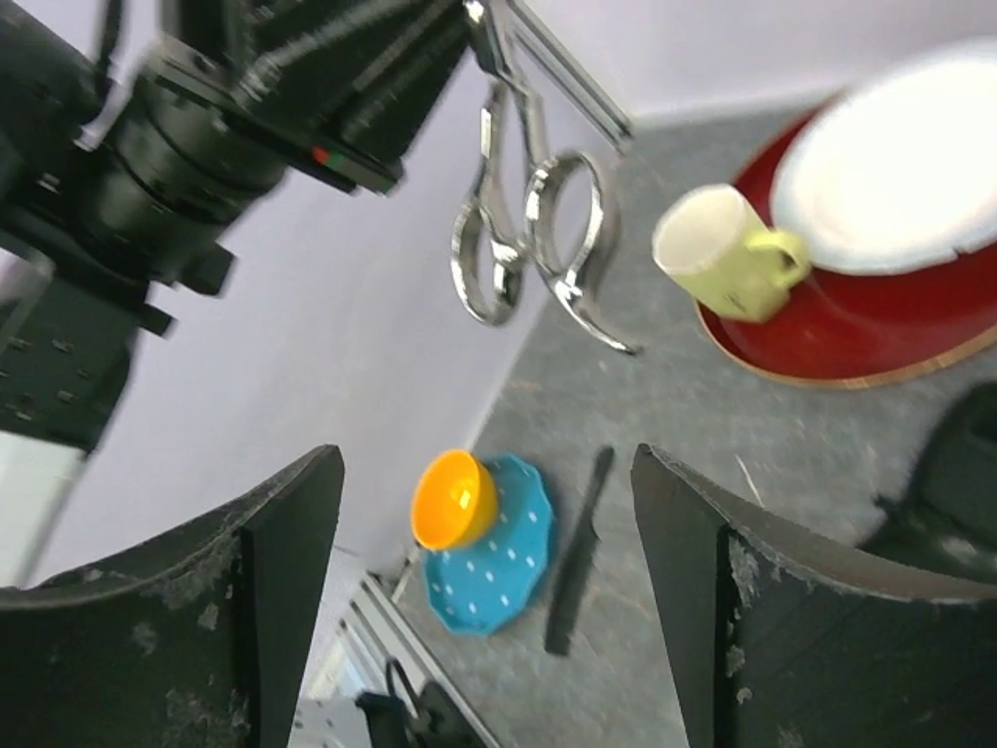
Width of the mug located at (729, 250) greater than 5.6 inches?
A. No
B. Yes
A
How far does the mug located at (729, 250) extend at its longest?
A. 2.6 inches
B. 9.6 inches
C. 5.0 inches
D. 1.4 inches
C
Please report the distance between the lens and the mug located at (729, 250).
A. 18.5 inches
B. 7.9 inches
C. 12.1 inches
A
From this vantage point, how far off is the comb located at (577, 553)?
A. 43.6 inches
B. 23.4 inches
B
